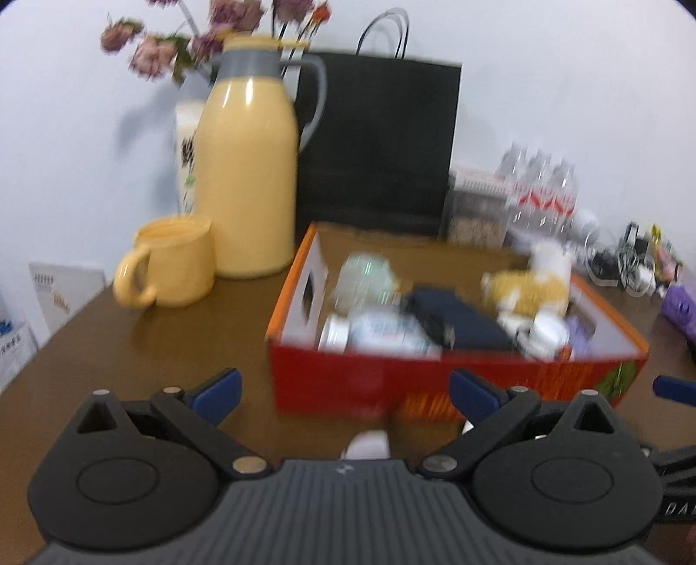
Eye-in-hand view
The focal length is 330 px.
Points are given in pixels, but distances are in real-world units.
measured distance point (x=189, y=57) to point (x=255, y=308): 42 centimeters.
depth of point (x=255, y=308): 35 centimeters.
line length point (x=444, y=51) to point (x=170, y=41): 48 centimeters.
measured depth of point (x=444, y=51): 47 centimeters.
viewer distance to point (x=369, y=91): 43 centimeters.
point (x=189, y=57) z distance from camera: 37 centimeters.
